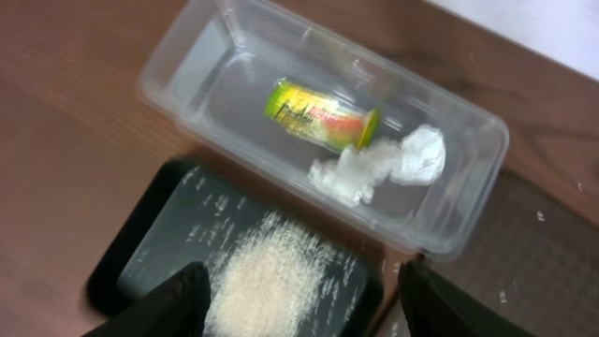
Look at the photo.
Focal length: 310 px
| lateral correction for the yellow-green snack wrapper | right |
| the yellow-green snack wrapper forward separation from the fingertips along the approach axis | 28.6 cm |
